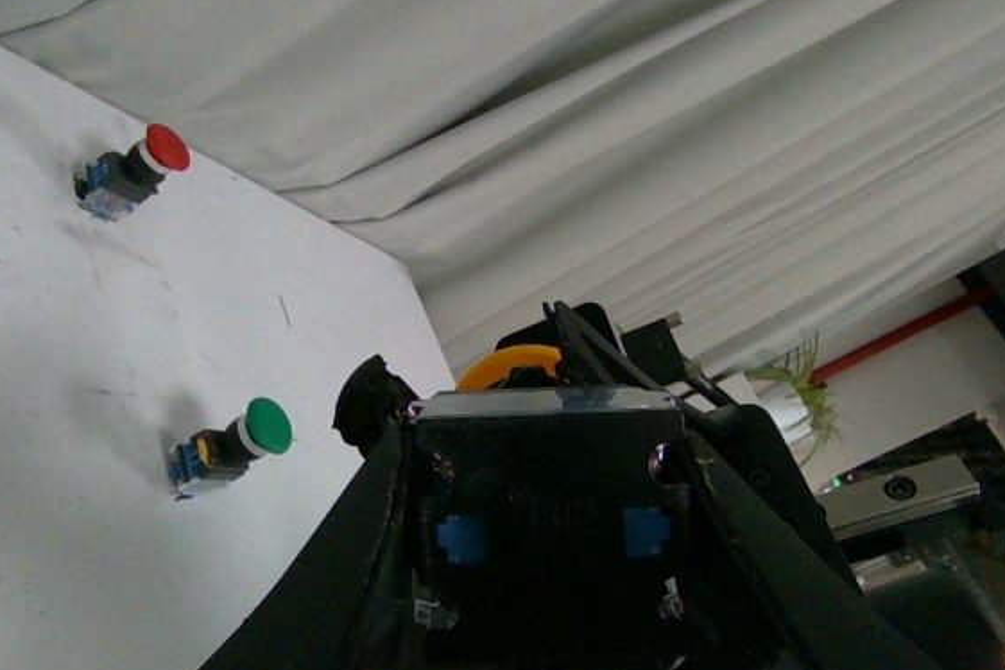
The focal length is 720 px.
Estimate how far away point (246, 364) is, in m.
0.582
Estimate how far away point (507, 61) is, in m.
0.701
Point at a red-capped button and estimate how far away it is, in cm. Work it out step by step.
Location: (129, 172)
Endpoints: (81, 207), (182, 139)
Size in pixels = √((182 - 81)² + (207 - 139)²) = 122 px
True size ≈ 8.5 cm
Distance = focal length · true size / size in pixels = 720 · 8.5 / 122 = 50.2 cm
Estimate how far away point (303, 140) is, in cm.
71.2
